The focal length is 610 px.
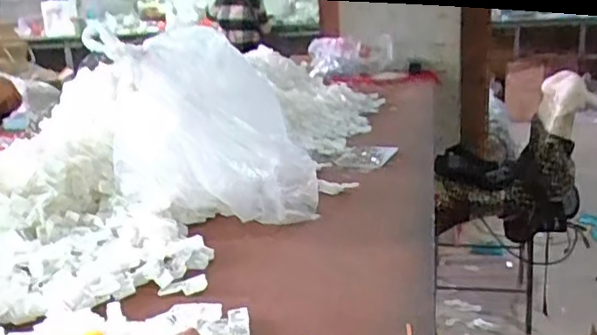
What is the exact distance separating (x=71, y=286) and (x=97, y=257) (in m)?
0.08

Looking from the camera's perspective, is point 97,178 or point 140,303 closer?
point 140,303

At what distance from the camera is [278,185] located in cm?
86.2

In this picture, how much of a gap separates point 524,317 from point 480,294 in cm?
16.7

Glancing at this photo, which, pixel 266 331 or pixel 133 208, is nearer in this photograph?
pixel 266 331

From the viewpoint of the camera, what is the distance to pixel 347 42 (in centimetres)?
193.5

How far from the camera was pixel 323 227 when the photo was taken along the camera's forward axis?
877 mm

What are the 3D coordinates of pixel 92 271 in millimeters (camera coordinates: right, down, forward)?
(-243, 123, 720)

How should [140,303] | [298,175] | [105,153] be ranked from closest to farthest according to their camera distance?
[140,303], [298,175], [105,153]

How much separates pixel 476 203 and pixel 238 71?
48.04 inches

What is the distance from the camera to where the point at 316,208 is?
2.975 ft

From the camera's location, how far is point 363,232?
846 millimetres

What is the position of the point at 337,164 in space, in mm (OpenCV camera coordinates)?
(73, -6, 1146)

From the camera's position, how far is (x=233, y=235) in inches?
32.79

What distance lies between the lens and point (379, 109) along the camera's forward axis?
1.53 metres

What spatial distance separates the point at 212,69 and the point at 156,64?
0.08 meters

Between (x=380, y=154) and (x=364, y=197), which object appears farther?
(x=380, y=154)

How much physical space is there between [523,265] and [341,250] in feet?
4.33

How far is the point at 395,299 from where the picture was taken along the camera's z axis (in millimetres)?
661

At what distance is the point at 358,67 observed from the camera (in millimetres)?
2012

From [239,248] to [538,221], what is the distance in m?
1.41

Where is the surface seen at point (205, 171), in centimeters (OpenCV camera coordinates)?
(-12.7, 0.5, 83.2)

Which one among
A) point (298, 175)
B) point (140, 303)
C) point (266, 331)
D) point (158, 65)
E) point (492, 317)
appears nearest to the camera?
point (266, 331)
